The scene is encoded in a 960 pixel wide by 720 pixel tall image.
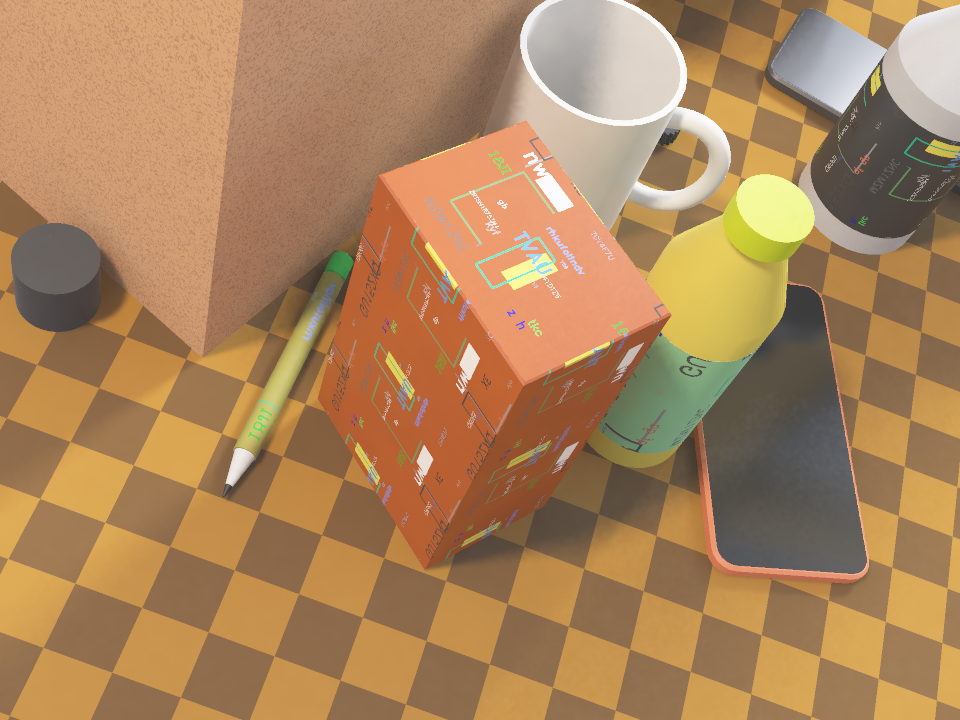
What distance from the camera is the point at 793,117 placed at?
743mm

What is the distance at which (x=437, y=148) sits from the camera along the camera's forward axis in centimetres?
64.9

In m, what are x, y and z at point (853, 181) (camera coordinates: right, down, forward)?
(0.187, -0.089, 0.671)

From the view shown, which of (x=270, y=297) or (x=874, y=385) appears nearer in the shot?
(x=270, y=297)

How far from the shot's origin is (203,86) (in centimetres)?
44.7

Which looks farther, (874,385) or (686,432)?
(874,385)

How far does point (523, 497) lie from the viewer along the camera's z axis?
0.55m

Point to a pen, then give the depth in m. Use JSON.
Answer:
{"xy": [288, 367], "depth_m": 0.580}

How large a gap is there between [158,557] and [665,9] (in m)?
0.43

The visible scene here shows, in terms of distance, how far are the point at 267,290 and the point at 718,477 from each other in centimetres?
21.8

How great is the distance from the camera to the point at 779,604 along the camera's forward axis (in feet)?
1.93

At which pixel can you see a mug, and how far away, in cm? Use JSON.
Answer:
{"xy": [606, 82], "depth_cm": 65.3}

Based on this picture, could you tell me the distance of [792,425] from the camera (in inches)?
24.76

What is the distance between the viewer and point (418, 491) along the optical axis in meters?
0.53

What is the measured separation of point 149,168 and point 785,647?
13.03 inches

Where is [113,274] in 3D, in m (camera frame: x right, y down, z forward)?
(-0.161, -0.038, 0.590)

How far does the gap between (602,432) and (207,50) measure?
0.828 feet

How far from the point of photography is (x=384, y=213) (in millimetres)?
460

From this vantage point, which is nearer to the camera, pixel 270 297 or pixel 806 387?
pixel 270 297
